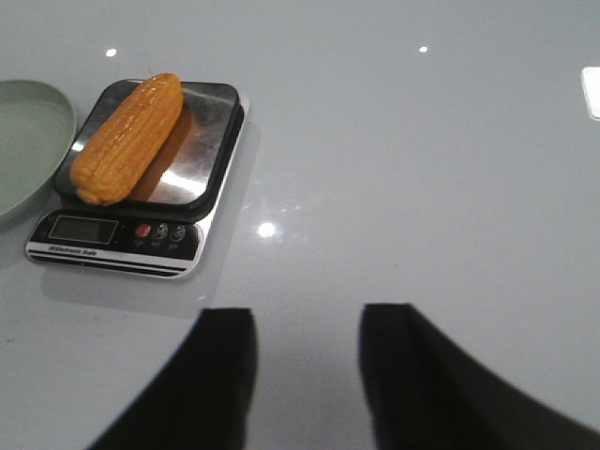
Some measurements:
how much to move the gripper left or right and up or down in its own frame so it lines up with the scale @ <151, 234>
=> left by 11.8 centimeters; down by 7.1 centimeters
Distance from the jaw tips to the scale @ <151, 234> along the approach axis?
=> 23.3 centimeters
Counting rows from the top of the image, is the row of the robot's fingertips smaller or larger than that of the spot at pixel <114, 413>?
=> smaller
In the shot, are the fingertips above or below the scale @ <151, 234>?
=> below
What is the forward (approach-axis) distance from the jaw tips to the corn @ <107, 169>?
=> 22.8 centimeters
